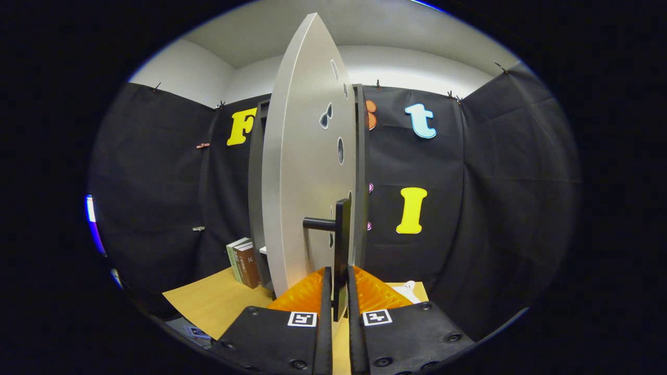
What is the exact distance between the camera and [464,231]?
804 mm

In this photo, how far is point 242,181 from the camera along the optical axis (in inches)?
39.03

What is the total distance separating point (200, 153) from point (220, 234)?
2.345 feet

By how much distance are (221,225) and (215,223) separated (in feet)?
0.18

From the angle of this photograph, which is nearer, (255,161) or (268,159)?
(268,159)

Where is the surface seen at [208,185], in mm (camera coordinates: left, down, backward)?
(951, -77, -996)

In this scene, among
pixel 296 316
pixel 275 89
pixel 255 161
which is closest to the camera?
pixel 296 316

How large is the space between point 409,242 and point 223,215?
48.89 inches

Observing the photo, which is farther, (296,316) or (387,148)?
(387,148)

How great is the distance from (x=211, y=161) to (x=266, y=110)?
850 mm

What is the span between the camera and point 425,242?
89.6 centimetres

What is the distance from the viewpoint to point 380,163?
87.9 cm

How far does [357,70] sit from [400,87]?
1.079 feet

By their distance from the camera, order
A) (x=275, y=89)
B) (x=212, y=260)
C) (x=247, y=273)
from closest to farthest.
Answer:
(x=275, y=89) < (x=247, y=273) < (x=212, y=260)

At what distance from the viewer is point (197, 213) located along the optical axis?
0.92 m

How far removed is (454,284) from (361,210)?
1009 mm

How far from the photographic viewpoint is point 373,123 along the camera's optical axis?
86.3 centimetres

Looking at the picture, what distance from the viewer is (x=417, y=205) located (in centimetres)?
88.0

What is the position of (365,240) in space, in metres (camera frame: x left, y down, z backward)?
(-0.077, 0.147, -0.456)

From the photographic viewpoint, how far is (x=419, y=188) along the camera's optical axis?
0.87m

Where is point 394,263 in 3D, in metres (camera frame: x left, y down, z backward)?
(-0.342, 0.485, -0.923)

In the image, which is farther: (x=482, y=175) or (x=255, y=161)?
(x=482, y=175)

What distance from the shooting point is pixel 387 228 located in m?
0.91
